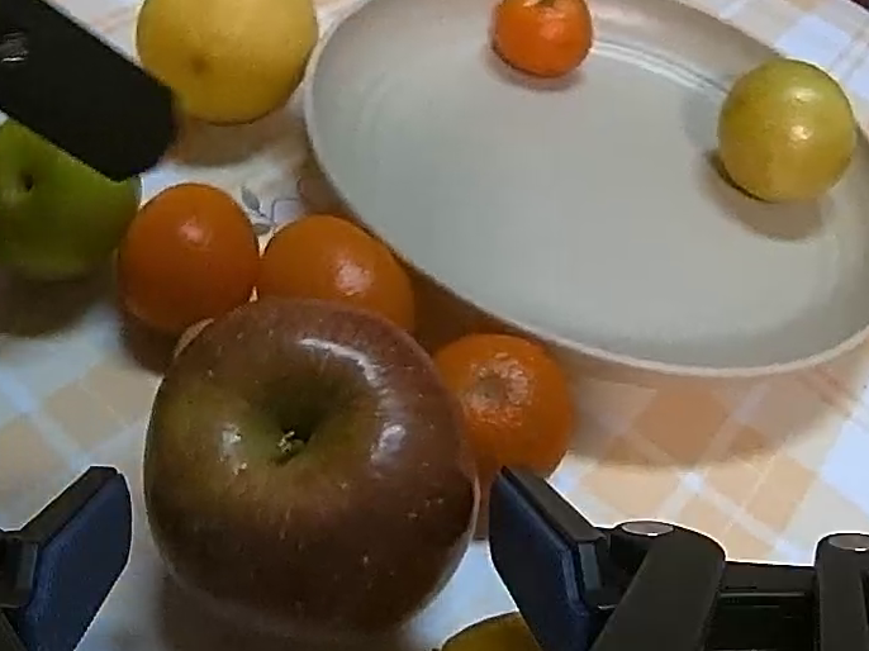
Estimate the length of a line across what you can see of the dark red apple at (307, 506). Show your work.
Physical size ≈ 4.9 cm
Opposite edges: (297, 630), (325, 302)
Size in the image = √((325 − 297)² + (630 − 302)²) = 329 px
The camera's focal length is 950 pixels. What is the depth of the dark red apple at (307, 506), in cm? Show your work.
Distance = focal length × physical size / size in the image = 950 × 4.9 / 329 = 14.1 cm
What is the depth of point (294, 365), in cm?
13.7
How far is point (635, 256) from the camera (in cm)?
26.8
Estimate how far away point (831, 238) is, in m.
0.274
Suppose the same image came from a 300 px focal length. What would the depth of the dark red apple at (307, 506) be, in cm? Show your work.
Distance = focal length × physical size / size in the image = 300 × 4.9 / 329 = 4.5 cm
